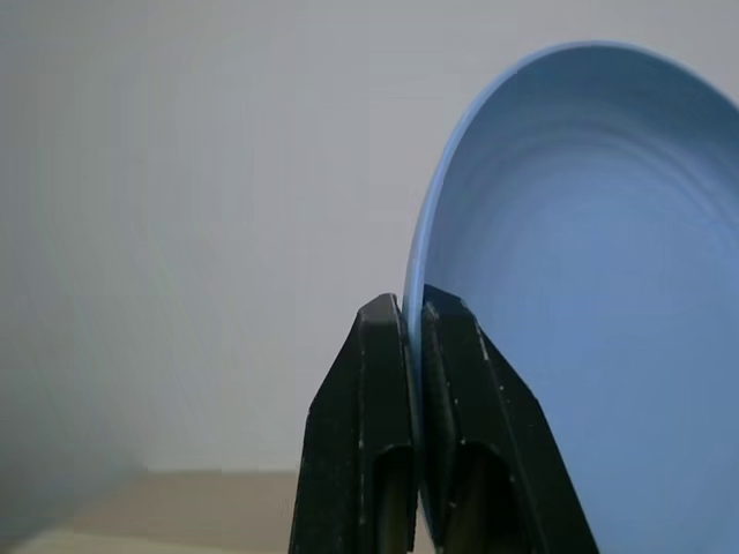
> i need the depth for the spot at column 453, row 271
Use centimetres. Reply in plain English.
The spot at column 453, row 271 is at a depth of 11.7 cm.
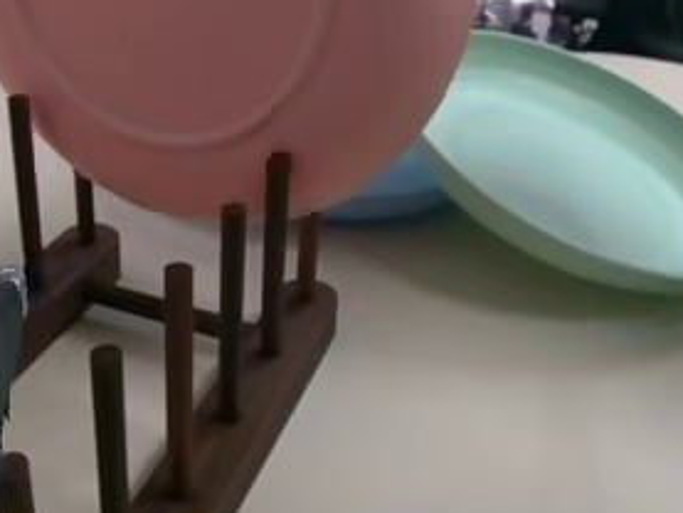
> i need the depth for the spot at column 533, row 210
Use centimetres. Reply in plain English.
The spot at column 533, row 210 is at a depth of 46.2 cm.
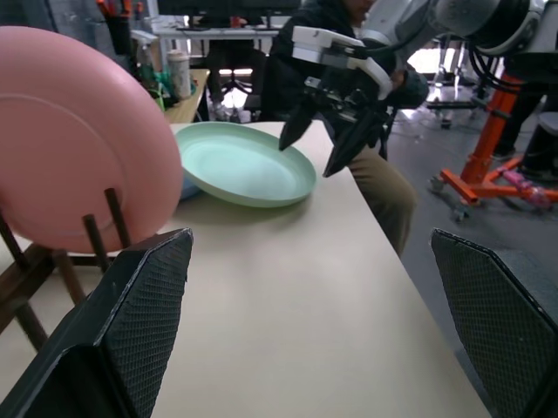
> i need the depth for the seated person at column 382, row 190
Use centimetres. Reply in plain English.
The seated person at column 382, row 190 is at a depth of 88.2 cm.
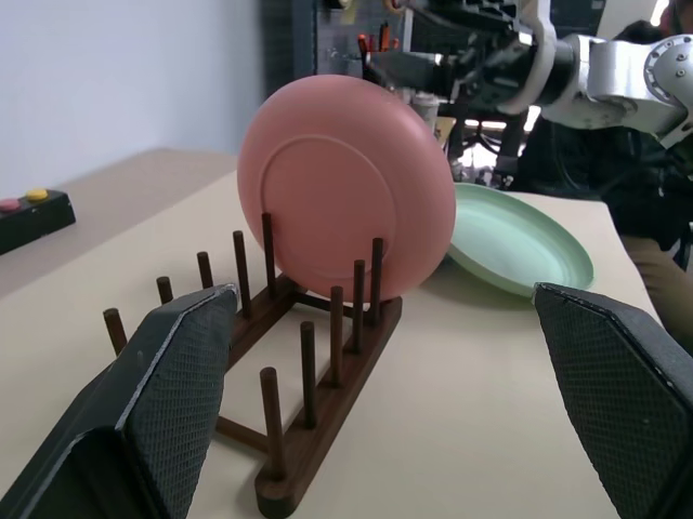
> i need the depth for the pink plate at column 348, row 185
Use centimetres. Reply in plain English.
The pink plate at column 348, row 185 is at a depth of 31.2 cm.
